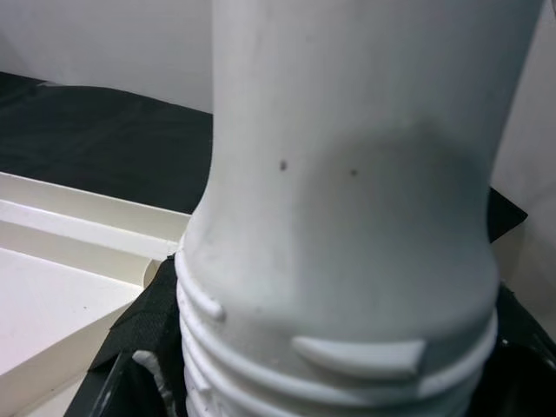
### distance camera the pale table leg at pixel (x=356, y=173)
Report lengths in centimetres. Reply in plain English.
5.7 cm from the camera.

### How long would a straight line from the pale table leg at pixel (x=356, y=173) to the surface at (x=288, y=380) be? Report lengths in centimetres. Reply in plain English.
~3.5 cm

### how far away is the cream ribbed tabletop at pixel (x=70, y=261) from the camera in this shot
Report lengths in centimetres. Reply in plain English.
It's roughly 27.2 cm from the lens.

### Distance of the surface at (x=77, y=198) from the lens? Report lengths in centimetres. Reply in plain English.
30.1 cm from the camera.

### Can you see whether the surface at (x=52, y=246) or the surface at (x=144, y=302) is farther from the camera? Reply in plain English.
My answer is the surface at (x=52, y=246).

